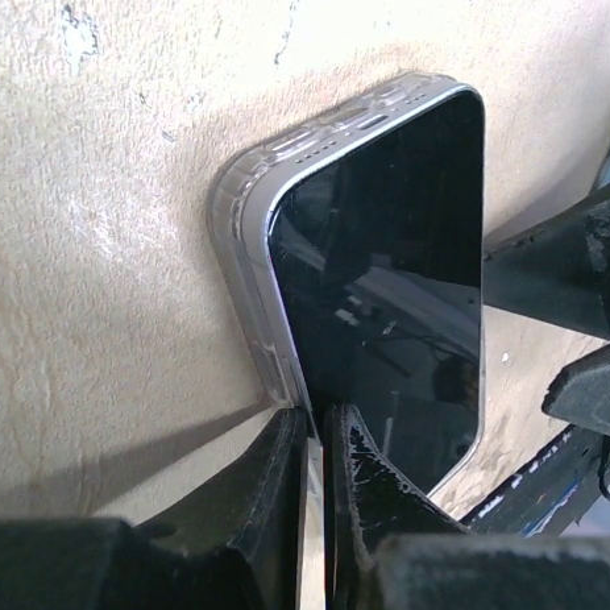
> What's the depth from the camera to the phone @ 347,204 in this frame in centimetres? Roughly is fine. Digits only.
12
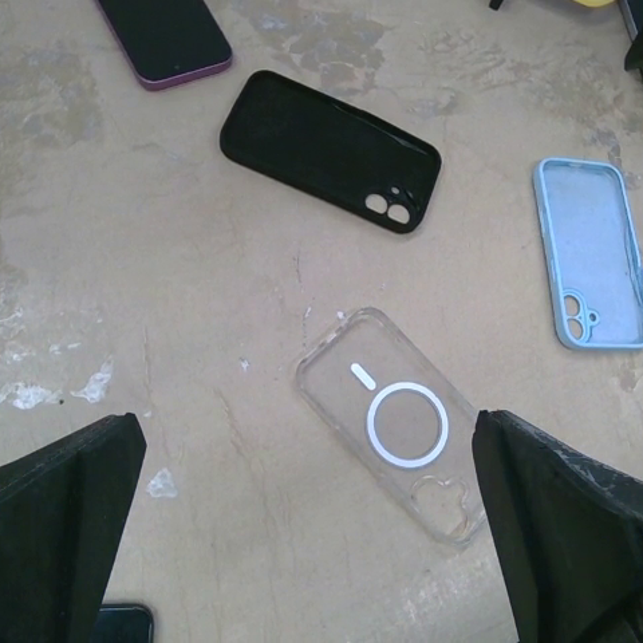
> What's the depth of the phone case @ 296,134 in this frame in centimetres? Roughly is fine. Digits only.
40
